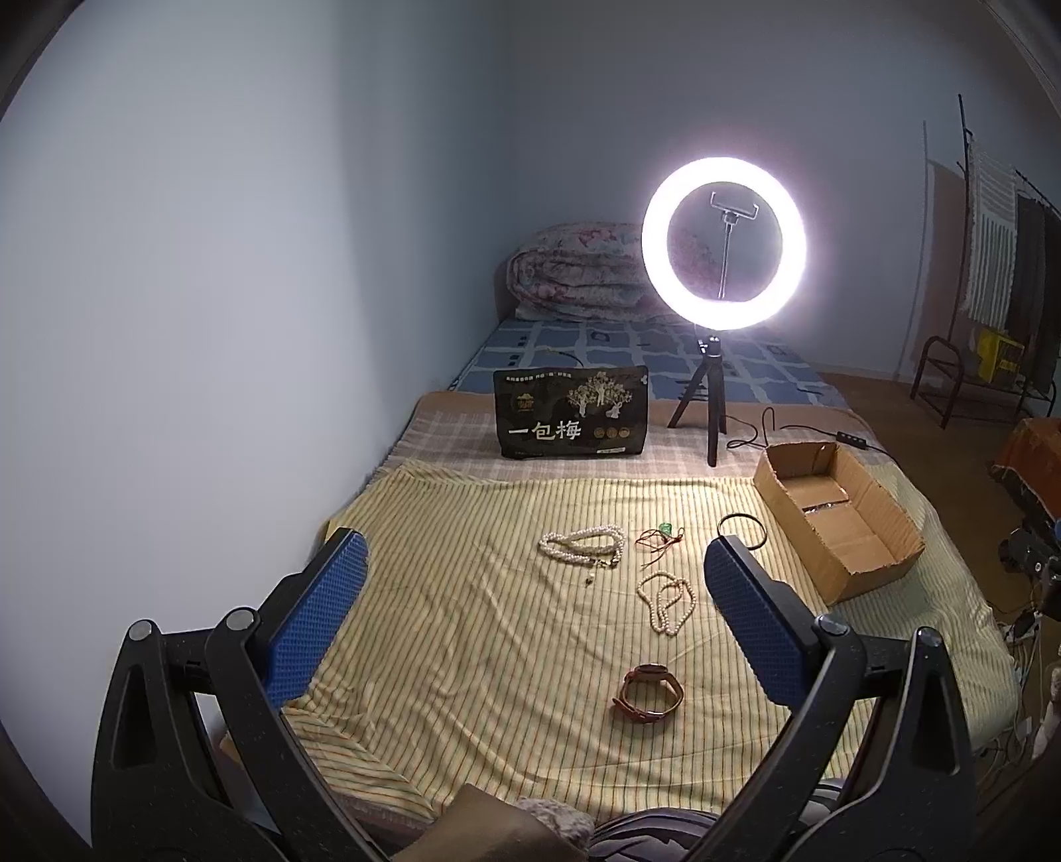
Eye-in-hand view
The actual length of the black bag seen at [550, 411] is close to 9.3 inches.
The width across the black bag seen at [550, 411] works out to 5.5 inches.
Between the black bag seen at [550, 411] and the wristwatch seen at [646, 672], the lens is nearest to the wristwatch.
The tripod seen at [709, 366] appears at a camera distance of 23.8 inches.
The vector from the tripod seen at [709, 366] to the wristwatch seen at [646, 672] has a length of 18.3 inches.
